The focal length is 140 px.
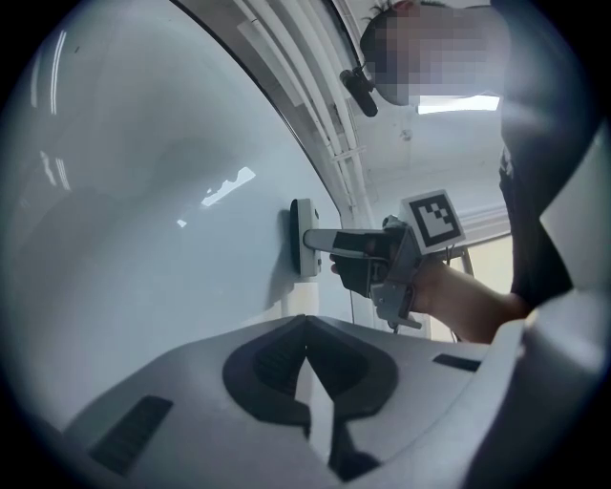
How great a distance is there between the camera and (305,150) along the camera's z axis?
395 millimetres

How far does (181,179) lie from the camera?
0.268 feet

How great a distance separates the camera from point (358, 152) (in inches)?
54.35

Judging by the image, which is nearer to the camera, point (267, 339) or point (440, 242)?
point (267, 339)

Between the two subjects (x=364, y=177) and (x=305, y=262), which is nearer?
(x=305, y=262)

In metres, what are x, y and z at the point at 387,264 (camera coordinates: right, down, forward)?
(0.094, 0.022, 0.153)

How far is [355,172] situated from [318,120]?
87.0cm

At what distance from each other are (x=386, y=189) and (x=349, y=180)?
90.1cm

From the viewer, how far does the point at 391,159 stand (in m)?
2.01

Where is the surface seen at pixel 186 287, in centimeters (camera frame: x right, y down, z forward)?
(-7.8, 2.7, 7.6)

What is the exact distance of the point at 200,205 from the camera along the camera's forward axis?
9.5 cm

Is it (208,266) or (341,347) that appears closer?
(341,347)

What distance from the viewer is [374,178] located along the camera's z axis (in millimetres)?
2315

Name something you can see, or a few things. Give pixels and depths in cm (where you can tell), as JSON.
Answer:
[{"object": "eraser", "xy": [304, 237], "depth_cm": 18.4}, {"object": "whiteboard", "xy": [143, 239]}]

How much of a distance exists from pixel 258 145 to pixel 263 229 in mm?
129

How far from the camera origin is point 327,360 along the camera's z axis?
7.3cm

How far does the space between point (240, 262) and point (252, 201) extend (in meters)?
0.07

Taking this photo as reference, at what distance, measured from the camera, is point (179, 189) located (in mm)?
80
